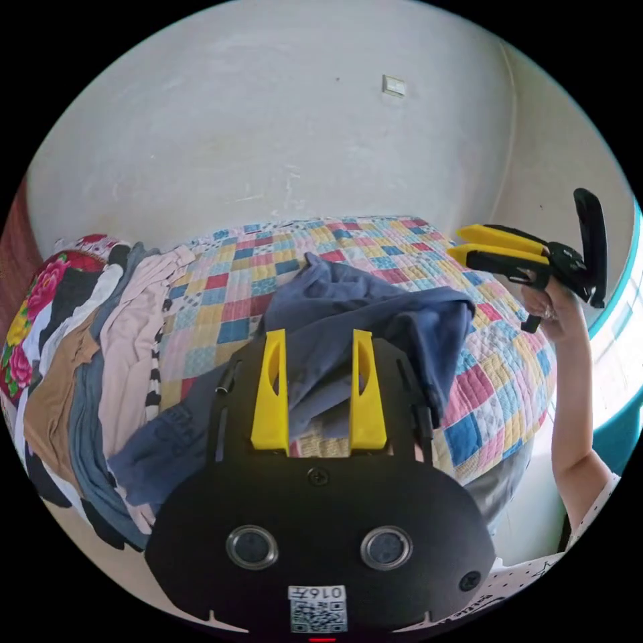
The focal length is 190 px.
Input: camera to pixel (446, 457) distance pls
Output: Somewhere near 212 millimetres.
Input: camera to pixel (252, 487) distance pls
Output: Somewhere near 41 millimetres.
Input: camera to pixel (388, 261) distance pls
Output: Somewhere near 544 millimetres.
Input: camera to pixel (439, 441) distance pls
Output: Somewhere near 226 millimetres.
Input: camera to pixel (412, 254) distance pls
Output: Somewhere near 582 millimetres.
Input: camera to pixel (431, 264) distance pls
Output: Somewhere near 541 millimetres.
